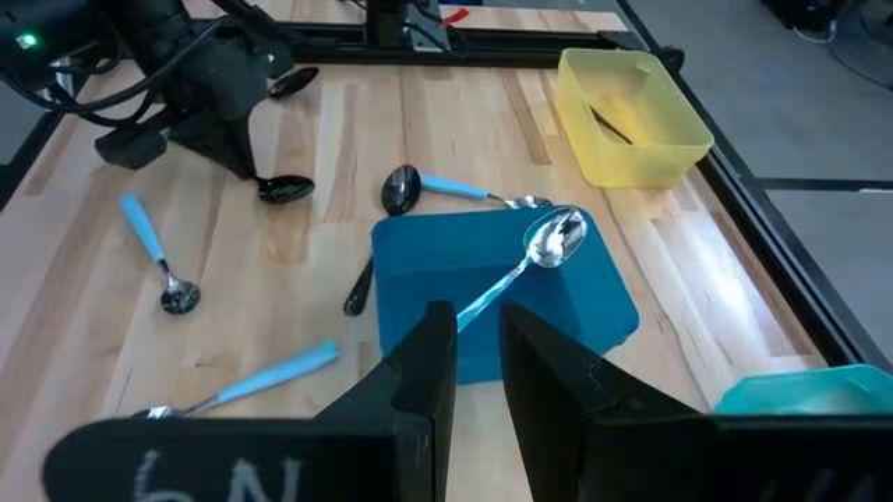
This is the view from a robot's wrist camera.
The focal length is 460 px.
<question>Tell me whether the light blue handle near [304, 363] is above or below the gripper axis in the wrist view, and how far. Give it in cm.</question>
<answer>Down by 14.3 centimeters.</answer>
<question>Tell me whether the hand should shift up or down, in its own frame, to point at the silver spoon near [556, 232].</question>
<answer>Down.</answer>
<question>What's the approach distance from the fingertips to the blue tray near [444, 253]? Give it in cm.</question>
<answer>Approx. 27.6 centimeters.</answer>
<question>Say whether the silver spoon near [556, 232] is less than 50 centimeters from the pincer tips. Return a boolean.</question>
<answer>True</answer>
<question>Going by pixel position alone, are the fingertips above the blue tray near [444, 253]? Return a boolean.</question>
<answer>False.</answer>
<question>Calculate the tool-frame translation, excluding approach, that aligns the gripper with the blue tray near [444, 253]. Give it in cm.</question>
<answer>Left by 1.0 centimeters, down by 8.6 centimeters.</answer>
